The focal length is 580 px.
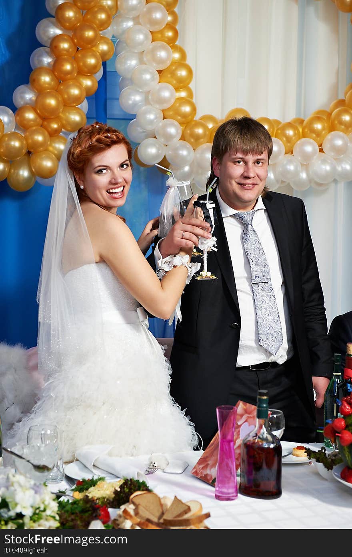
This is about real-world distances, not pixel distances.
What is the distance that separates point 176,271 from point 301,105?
7.43 feet

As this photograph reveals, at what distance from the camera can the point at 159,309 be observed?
1.97 meters

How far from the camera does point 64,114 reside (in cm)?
313

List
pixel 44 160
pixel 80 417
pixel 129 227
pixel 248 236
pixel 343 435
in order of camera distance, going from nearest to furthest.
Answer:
pixel 343 435 < pixel 80 417 < pixel 248 236 < pixel 44 160 < pixel 129 227

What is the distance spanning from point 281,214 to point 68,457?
1.40 metres

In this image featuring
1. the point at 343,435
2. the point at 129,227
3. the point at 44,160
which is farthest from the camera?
the point at 129,227

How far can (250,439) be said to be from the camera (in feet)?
4.47

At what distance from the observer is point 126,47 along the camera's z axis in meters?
3.29

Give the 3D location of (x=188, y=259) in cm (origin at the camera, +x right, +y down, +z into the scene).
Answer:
(5, -7, 209)

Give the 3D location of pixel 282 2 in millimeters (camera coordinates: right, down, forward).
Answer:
(697, -1803, 3789)

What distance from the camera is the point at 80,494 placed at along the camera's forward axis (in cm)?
133

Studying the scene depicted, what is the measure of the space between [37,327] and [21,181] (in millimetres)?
930

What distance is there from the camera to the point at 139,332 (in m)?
2.01

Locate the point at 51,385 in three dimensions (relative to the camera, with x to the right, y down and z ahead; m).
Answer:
(-0.40, 0.34, 1.84)

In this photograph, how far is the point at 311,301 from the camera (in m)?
2.57

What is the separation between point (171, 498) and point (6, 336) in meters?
2.42

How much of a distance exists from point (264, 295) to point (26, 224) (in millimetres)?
1735

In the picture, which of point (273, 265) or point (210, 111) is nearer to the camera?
point (273, 265)

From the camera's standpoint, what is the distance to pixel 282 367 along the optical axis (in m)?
2.40

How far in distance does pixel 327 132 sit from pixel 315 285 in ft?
4.26

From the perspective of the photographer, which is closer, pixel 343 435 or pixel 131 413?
pixel 343 435

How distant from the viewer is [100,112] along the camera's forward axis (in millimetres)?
3535

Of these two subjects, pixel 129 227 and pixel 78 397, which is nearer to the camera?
pixel 78 397
